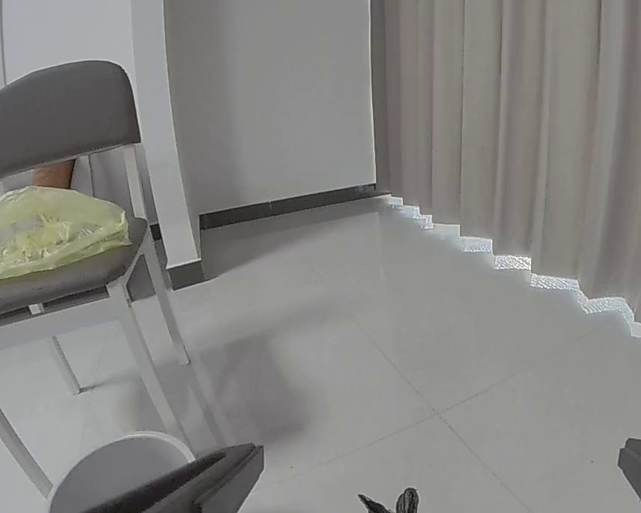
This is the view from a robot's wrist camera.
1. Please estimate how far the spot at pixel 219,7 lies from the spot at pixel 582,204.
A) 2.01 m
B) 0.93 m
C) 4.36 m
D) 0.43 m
A
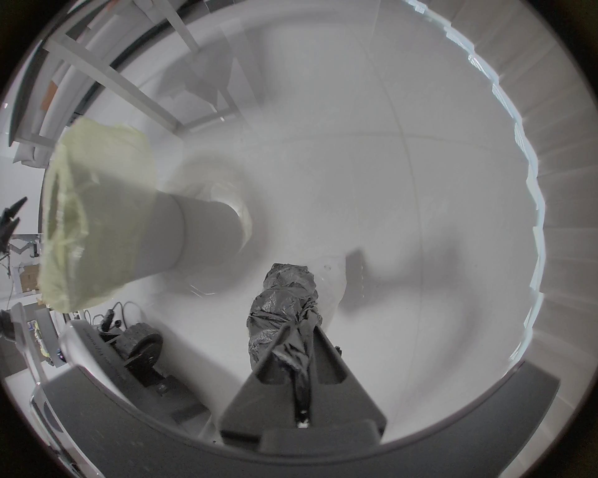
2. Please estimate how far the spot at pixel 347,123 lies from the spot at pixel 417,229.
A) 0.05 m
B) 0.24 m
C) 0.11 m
B
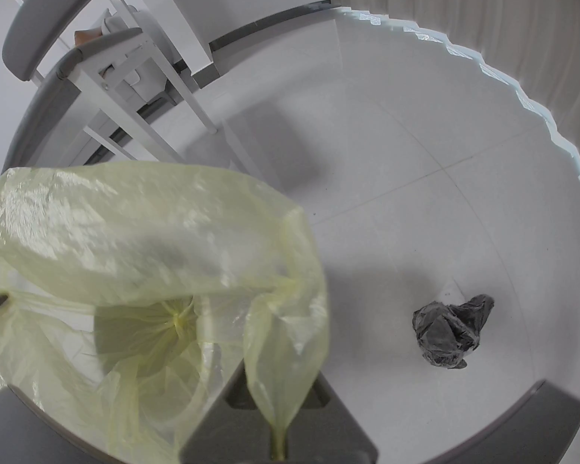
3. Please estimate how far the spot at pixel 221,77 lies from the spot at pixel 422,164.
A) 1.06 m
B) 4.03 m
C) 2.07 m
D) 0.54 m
A
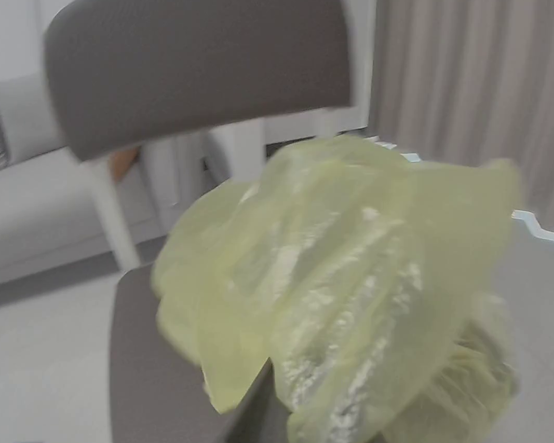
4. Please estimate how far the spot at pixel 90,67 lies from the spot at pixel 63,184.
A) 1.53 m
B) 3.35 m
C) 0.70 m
C
